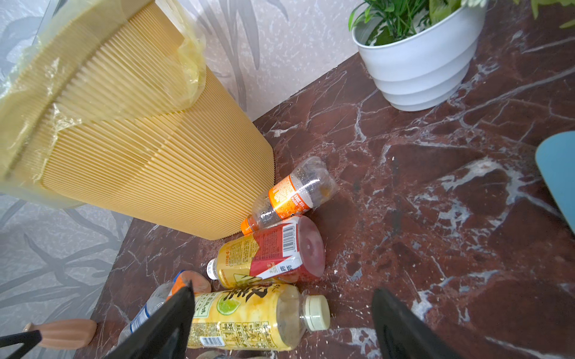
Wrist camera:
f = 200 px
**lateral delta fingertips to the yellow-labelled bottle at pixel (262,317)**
Left: 0.017 m.

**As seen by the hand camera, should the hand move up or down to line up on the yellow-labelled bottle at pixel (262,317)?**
Down.

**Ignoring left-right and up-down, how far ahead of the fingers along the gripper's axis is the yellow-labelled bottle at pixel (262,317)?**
0.069 m.

